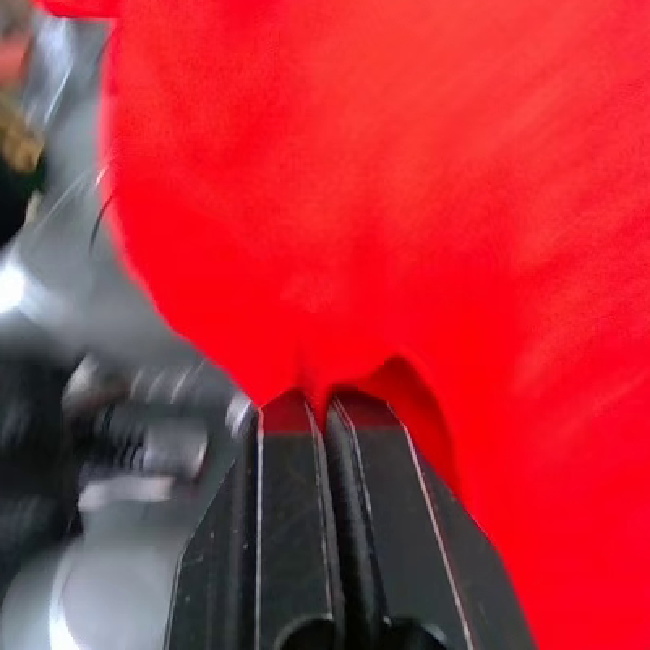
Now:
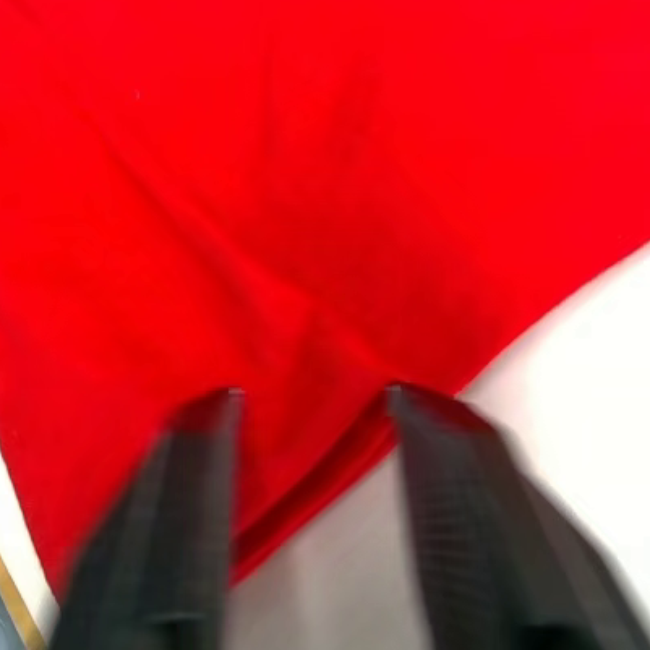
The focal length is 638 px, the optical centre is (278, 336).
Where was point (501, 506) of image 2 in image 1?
on the gripper
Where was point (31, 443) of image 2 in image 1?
hidden
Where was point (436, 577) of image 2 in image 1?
on the gripper
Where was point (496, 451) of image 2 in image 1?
on the gripper
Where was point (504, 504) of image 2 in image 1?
on the gripper
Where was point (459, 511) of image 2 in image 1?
on the gripper
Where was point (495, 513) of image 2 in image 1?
on the gripper
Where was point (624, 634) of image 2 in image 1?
on the gripper
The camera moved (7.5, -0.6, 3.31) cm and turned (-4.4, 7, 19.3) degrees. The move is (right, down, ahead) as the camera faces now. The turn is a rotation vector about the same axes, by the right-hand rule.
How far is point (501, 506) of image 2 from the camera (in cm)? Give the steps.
Same point in image 1: it moves with the camera, so can't triangulate
Estimated depth ≈ 6.7 cm
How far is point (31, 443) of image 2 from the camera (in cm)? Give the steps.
Same point in image 1: hidden, so can't triangulate
Estimated depth ≈ 12.7 cm
